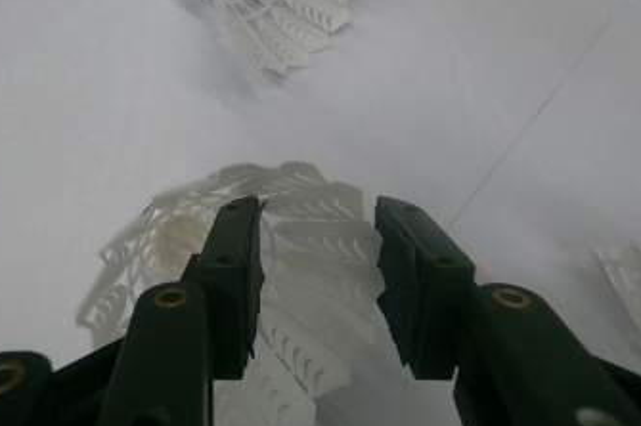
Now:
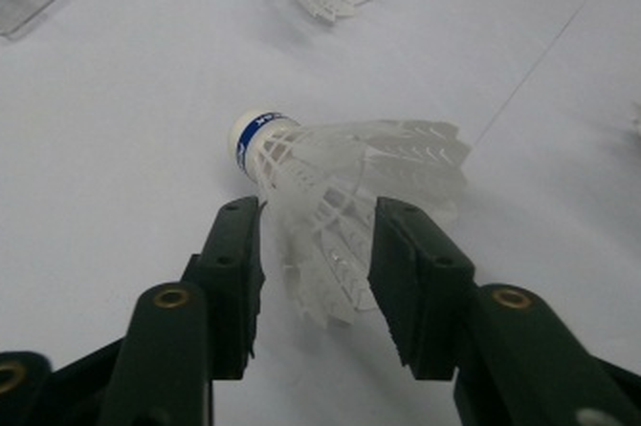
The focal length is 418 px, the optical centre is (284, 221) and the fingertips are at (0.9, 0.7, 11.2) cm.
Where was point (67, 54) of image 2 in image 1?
out of view
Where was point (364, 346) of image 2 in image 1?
out of view
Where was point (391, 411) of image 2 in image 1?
out of view
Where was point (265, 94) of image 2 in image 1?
[201, 159]
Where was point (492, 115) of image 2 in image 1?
[452, 216]
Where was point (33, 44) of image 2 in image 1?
out of view
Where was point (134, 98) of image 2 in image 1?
[51, 148]
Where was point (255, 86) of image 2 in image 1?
[191, 148]
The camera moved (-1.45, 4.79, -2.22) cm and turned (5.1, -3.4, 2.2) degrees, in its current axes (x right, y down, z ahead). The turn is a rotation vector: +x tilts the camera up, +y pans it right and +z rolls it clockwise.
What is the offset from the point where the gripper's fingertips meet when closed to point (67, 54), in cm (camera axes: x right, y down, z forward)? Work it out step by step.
In image 1: out of view, so can't triangulate
Estimated depth: about 22.4 cm
Right of the camera: about -11.7 cm
Down from the camera: about -9.1 cm
From the fingertips = (right, down, depth) - fingertips = (-11.7, -9.1, 22.4) - (0.9, 0.7, 11.2) = (-12.6, -9.8, 11.2) cm
Between the fingers? no
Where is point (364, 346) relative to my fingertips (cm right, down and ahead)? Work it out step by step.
In image 1: out of view, so can't triangulate
Estimated depth: about 12.9 cm
Right of the camera = (x - centre x) * depth / focal length = (364 - 284) * 12.9 / 418 = 2.5 cm
Down from the camera = (y - centre y) * depth / focal length = (346 - 221) * 12.9 / 418 = 3.9 cm
From the fingertips = (right, down, depth) - fingertips = (2.5, 3.9, 12.9) - (0.9, 0.7, 11.2) = (1.6, 3.2, 1.7) cm
Between the fingers? no
